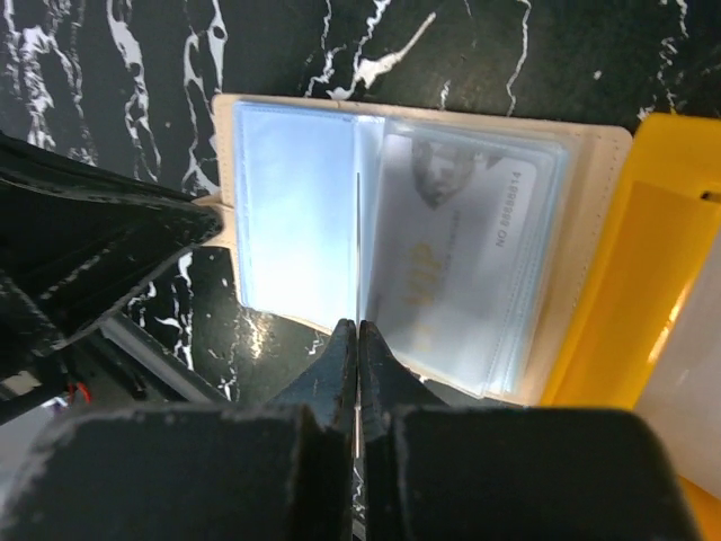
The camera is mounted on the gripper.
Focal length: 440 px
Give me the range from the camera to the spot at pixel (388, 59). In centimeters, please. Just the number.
15.7

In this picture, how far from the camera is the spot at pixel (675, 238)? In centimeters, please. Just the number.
9.7

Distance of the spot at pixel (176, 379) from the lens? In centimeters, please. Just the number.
30.2

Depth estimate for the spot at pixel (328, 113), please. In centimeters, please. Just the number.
16.3

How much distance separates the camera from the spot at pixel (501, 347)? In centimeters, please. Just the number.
15.7

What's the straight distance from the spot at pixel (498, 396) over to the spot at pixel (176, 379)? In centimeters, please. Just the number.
22.8

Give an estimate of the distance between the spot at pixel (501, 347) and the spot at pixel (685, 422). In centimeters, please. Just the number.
6.4

